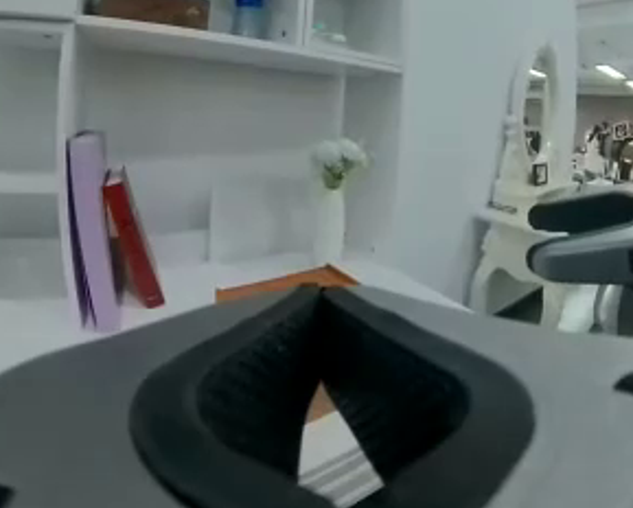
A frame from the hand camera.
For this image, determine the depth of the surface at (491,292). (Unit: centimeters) 163.7 cm.
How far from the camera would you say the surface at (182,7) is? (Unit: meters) 0.448 m.
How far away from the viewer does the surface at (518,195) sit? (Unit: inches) 54.9 in.
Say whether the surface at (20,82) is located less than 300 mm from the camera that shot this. No.
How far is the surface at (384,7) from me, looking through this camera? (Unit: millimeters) 671 mm.
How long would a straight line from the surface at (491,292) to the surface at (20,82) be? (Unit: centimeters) 198.5 cm.
